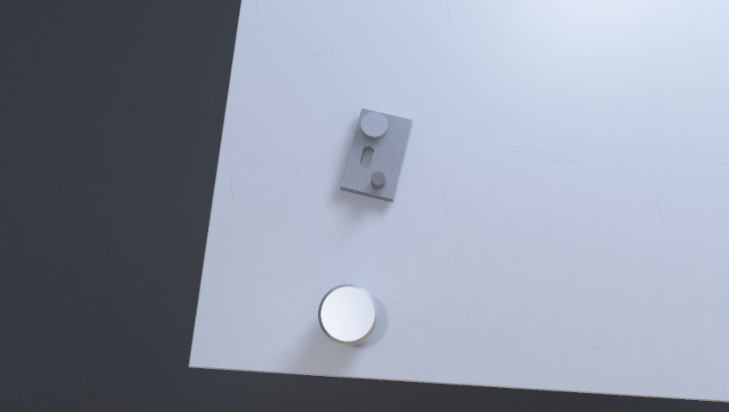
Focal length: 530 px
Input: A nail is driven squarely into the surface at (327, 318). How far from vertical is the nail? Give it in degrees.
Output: roughly 0°
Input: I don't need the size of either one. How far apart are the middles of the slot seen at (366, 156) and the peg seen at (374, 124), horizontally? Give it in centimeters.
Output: roughly 5 cm
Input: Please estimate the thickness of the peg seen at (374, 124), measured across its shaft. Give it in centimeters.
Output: roughly 4 cm
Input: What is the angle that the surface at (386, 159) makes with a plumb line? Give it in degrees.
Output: roughly 90°
